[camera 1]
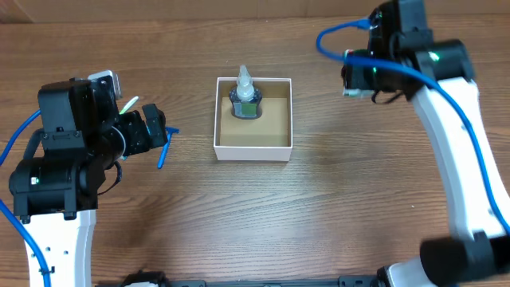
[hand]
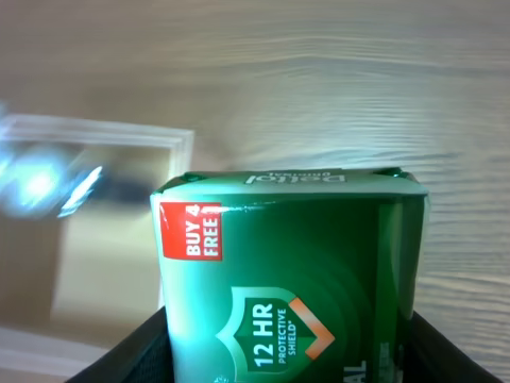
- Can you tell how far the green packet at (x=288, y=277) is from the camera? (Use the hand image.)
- ~2.5 inches
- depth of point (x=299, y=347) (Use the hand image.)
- ~2.6 inches
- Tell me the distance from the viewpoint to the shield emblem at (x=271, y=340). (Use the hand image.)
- ~2.7 inches
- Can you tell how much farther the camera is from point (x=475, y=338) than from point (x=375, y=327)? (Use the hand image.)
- ~9.6 inches
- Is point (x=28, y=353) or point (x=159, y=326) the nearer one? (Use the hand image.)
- point (x=159, y=326)
